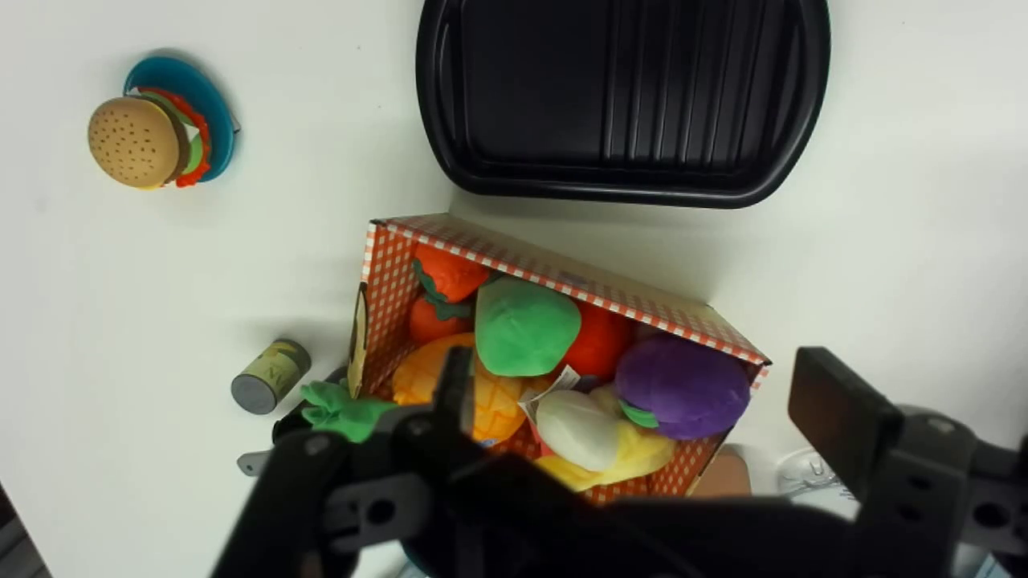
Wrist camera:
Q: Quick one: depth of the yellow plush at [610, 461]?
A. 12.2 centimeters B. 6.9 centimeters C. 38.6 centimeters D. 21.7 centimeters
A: C
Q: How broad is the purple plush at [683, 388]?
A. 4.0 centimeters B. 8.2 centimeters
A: B
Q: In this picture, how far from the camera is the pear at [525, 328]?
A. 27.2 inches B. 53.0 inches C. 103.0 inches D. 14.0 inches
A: D
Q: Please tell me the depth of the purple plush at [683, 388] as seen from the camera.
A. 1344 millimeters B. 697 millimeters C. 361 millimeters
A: C
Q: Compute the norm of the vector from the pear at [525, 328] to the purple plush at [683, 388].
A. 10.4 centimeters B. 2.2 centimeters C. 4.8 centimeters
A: A
